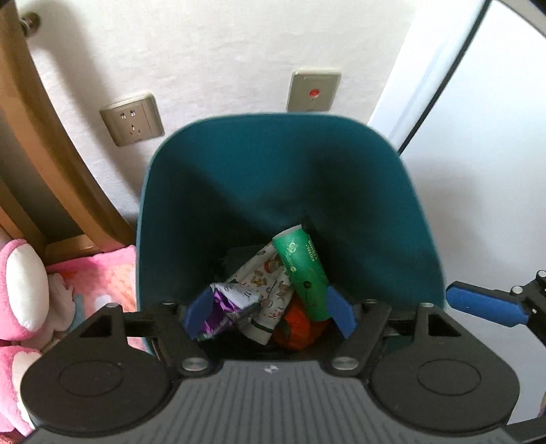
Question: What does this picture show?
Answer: A robot gripper's view down into a dark open bin holding a green tube-shaped item and some crumpled wrappers, with a pale wall behind it.

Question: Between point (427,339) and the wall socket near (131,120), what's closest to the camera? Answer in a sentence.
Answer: It's point (427,339).

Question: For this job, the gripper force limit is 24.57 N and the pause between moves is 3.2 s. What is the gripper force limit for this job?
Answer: The gripper force limit is 24.57 N.

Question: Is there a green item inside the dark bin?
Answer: Yes, there is.

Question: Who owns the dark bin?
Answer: The photo can't tell us who owns the bin.

